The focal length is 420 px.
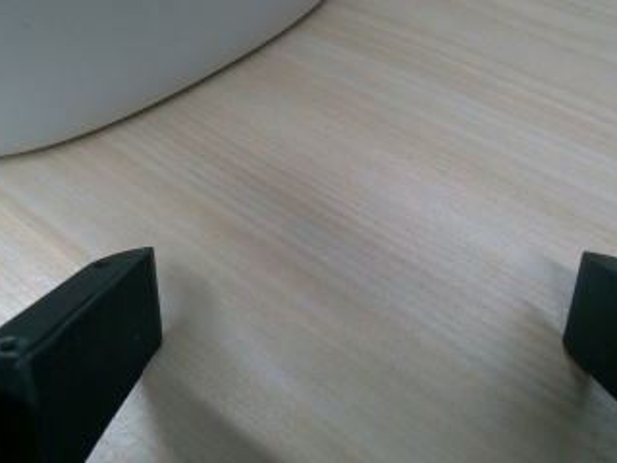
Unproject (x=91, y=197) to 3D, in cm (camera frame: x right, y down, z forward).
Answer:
(-6.2, -1.0, 12.1)

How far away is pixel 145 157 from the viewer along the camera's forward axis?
0.13 metres

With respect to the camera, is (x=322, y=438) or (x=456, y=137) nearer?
(x=322, y=438)

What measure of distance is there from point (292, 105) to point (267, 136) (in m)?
0.01

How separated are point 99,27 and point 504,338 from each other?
0.415ft

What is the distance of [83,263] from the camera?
0.11 m

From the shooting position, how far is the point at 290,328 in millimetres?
103

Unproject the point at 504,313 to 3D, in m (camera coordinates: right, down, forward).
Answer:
(0.048, 0.020, 0.102)

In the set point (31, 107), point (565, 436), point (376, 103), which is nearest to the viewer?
point (565, 436)

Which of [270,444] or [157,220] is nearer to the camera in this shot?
[270,444]

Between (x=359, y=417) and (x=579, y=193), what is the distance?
0.285 ft

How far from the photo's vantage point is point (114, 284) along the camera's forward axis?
0.07 m

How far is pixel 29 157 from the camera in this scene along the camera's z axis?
0.13 m

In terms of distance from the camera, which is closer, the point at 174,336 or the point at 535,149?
the point at 174,336

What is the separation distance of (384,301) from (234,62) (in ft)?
0.31

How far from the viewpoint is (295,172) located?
123 mm

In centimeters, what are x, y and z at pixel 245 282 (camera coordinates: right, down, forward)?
(-1.6, 1.3, 10.8)

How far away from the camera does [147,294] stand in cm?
8.0

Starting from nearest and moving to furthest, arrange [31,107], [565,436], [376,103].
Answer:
[565,436] → [31,107] → [376,103]

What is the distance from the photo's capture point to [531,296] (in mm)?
104

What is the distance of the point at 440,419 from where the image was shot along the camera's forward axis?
9.2cm

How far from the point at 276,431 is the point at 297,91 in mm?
100
